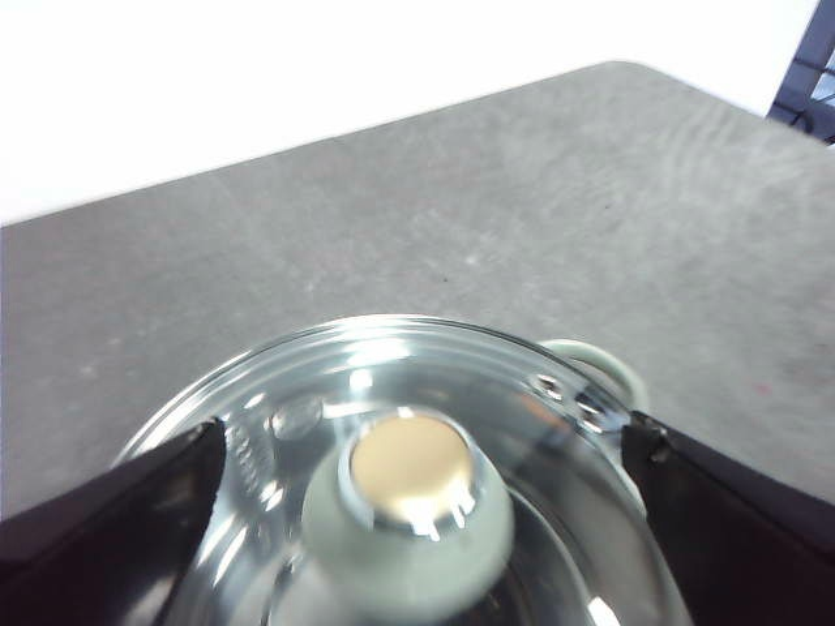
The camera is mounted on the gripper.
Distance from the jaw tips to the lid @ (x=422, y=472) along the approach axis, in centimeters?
3.9

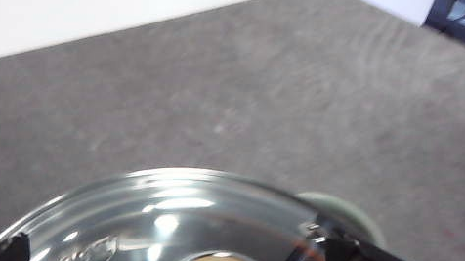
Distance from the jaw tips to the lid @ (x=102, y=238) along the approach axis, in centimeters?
11.9

